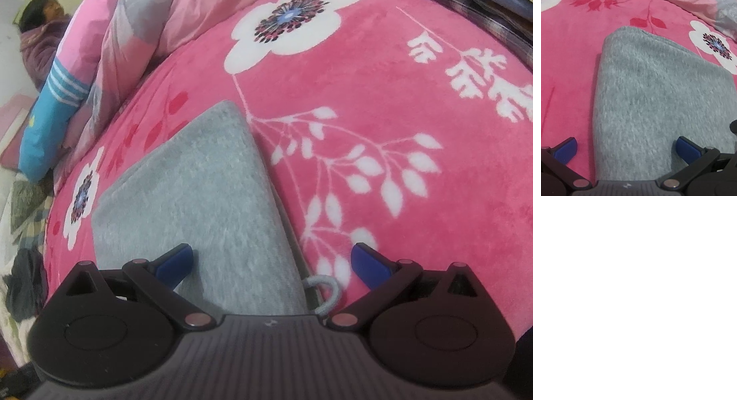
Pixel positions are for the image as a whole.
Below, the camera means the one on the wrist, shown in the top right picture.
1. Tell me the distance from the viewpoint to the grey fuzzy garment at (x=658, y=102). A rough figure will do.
6 inches
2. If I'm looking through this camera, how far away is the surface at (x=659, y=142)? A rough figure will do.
5 inches
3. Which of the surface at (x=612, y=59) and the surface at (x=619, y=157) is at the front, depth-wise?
the surface at (x=619, y=157)
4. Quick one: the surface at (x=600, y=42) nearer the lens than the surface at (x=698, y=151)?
no
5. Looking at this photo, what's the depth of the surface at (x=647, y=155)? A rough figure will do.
5 inches
